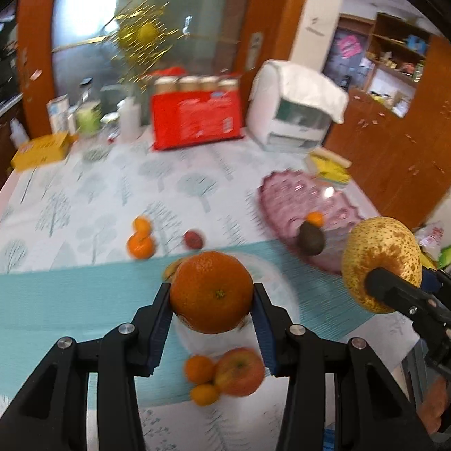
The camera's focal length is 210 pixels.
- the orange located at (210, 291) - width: 42 mm.
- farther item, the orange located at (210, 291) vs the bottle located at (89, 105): The bottle.
